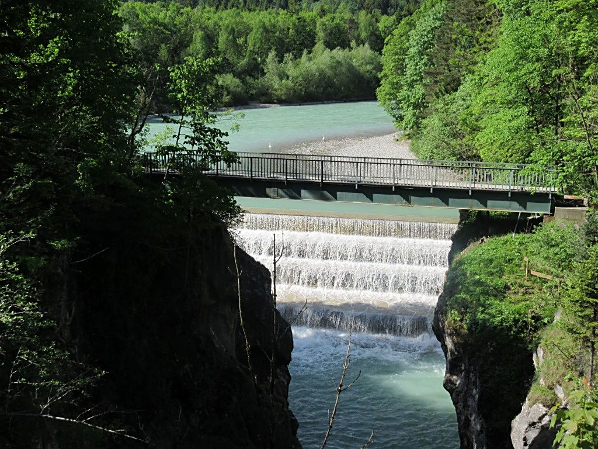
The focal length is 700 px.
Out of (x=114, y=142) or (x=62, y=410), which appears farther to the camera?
(x=114, y=142)

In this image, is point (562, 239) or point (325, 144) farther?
point (325, 144)

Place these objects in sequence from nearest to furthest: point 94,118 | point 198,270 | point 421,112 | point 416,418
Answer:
1. point 94,118
2. point 198,270
3. point 416,418
4. point 421,112

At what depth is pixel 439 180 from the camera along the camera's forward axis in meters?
26.2

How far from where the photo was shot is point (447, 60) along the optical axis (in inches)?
1842

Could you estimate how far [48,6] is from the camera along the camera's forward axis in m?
17.0

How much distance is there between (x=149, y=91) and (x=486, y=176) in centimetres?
1292

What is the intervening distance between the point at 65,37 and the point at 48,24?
76 centimetres

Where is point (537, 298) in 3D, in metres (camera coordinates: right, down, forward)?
(7.36, 2.28, 21.56)

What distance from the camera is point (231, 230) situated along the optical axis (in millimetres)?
32188

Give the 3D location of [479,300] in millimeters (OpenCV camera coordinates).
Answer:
(6033, 2532, 23406)

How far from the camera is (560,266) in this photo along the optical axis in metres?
21.9

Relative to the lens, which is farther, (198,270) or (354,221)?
(354,221)

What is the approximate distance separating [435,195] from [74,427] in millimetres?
17833

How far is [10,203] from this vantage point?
11.4 metres

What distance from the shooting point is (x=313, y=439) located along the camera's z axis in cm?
2222

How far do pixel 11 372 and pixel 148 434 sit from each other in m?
6.37

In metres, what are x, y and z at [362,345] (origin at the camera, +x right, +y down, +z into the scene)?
(2.63, 4.97, 28.80)

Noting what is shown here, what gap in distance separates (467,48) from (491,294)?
2816 cm

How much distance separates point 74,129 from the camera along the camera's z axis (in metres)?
14.6

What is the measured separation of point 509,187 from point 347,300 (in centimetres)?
976

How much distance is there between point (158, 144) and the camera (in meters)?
21.0

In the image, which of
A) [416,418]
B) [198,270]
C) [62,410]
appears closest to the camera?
[62,410]
